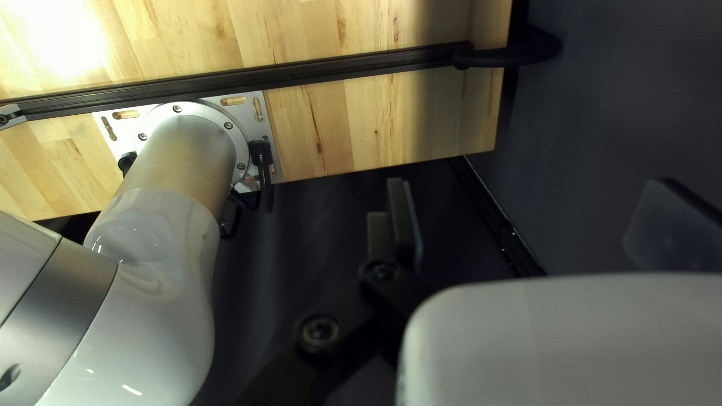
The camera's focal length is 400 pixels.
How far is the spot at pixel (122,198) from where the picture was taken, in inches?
12.6 inches
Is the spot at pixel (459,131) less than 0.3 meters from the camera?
No
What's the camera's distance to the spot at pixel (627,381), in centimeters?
6.0 centimeters
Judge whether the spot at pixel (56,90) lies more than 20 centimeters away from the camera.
Yes
